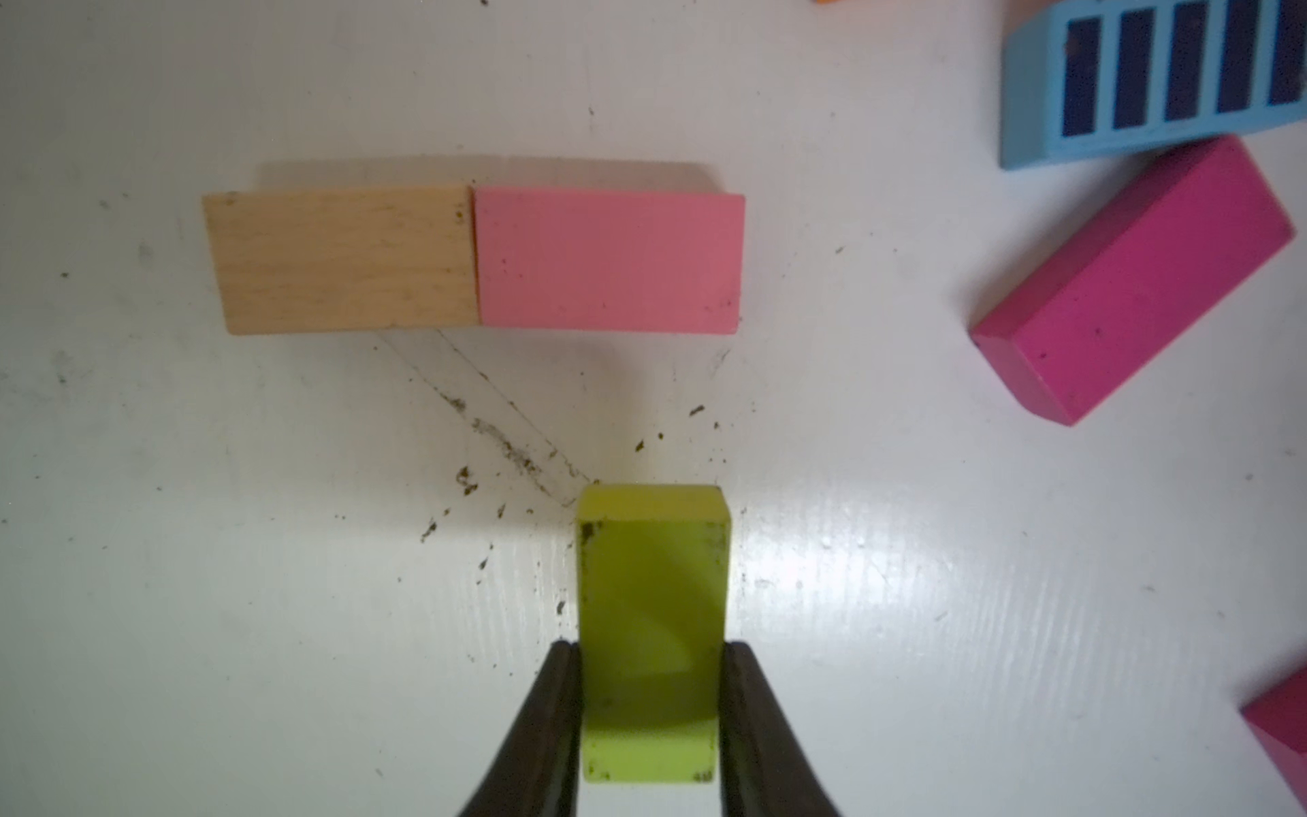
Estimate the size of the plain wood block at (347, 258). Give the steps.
Real size ~ 5.8 cm
Edge pixels: (214, 264), (474, 254)
Apparent size = sqrt((474 - 214)**2 + (264 - 254)**2) = 260 px
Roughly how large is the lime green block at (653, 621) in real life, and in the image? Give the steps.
Real size ~ 5.8 cm
Edge pixels: (653, 485), (653, 781)
Apparent size = 781 - 485 = 296 px
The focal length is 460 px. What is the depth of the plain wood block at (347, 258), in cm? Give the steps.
Distance from the camera = focal length * real size / apparent size = 460 * 5.8 / 260 = 10.3 cm
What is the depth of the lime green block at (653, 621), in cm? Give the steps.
Distance from the camera = focal length * real size / apparent size = 460 * 5.8 / 296 = 9.0 cm
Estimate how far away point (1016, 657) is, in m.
0.136
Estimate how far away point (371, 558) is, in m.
0.130
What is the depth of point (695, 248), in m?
0.101
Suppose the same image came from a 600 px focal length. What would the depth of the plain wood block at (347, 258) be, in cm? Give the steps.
Distance from the camera = focal length * real size / apparent size = 600 * 5.8 / 260 = 13.4 cm
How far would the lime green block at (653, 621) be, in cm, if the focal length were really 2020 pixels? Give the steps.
Distance from the camera = focal length * real size / apparent size = 2020 * 5.8 / 296 = 39.6 cm
